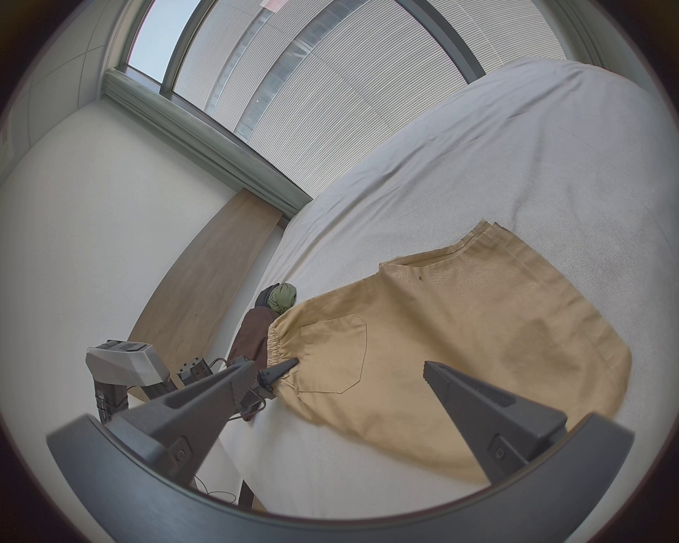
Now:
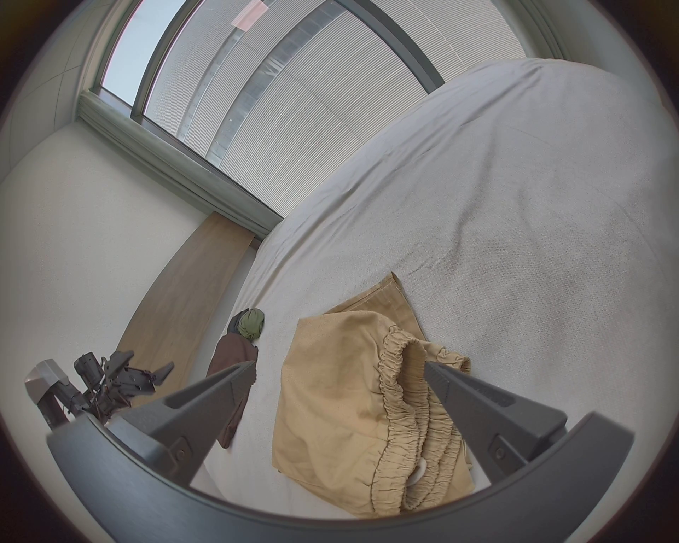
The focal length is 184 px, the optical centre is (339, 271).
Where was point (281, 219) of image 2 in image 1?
[311, 199]
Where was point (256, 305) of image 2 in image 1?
[287, 280]
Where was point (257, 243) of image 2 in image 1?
[284, 222]
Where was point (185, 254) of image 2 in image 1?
[214, 228]
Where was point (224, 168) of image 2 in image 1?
[255, 146]
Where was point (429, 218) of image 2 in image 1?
[483, 202]
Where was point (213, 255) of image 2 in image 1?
[241, 230]
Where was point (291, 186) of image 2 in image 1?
[323, 167]
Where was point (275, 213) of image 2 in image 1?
[305, 193]
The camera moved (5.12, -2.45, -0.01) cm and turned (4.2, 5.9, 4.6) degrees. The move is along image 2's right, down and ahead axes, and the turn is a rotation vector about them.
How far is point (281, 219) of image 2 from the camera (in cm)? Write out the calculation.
Match in image 1: (311, 199)
Lens distortion: small
With the camera's turn undone = (311, 199) rotated by (-4.2, -5.9, -4.6) degrees = (287, 216)
Parallax in x = 287 − 281 = 6 px, too small to triangulate
Depth ≈ 133.5 cm
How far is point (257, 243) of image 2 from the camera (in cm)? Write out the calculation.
Match in image 1: (284, 222)
Lens distortion: small
With the camera's turn undone = (284, 222) rotated by (-4.2, -5.9, -4.6) degrees = (260, 240)
Parallax in x = 260 − 257 = 3 px, too small to triangulate
Depth ≈ 141.8 cm
